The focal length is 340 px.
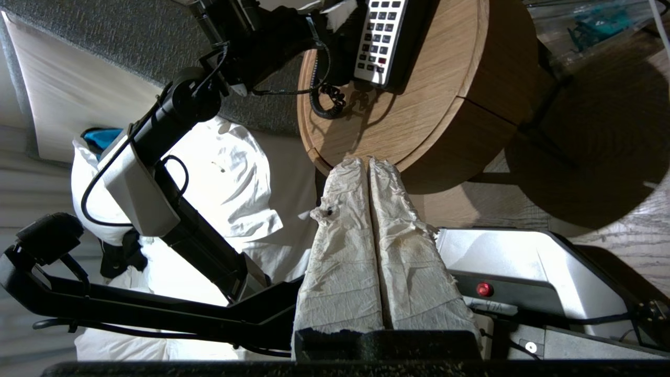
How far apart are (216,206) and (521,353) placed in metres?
0.740

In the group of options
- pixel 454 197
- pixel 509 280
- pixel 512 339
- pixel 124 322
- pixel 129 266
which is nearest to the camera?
pixel 124 322

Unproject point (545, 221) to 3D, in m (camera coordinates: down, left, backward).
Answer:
(0.078, -0.542, -0.844)

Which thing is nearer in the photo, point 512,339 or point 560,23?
point 512,339

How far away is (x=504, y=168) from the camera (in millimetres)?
945

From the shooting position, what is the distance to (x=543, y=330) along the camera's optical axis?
1.451 ft

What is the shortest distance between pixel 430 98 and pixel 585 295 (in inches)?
17.68

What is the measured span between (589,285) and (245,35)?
2.196 feet

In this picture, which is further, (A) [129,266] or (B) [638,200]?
(A) [129,266]

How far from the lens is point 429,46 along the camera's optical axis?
44.6 cm

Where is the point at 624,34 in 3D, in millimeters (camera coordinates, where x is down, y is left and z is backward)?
(-305, -572, -640)

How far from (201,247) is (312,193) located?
0.565 m

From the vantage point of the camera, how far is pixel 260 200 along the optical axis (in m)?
0.908

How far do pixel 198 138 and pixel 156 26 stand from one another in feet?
0.909

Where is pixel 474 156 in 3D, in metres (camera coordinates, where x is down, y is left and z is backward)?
(-0.049, -0.205, -0.482)

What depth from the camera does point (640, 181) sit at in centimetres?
70.4

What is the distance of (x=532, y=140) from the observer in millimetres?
879

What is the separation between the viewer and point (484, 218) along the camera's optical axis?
971 millimetres

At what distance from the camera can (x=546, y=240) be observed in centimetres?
61.8

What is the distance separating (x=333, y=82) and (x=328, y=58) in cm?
4.5

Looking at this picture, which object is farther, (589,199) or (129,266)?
(129,266)

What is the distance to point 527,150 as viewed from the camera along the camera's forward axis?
904 millimetres

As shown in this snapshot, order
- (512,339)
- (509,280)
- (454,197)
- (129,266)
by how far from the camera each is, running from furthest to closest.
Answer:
(129,266)
(454,197)
(509,280)
(512,339)
